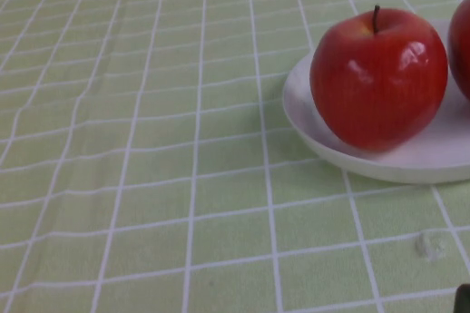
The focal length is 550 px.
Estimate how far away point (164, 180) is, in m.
0.360
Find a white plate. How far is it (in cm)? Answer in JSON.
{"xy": [466, 143], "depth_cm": 34.7}
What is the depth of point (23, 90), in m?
0.475
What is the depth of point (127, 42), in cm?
52.2
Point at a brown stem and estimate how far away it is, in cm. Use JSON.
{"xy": [376, 11], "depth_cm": 32.0}
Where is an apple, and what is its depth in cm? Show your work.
Pixel: (377, 75)
Endpoints: (317, 109), (442, 46)
Apparent size = √((442 − 317)² + (109 − 46)²) = 140 px
Actual size ≈ 7.9 cm
Depth = focal length × actual size / apparent size = 550 × 7.9 / 140 = 31.0 cm
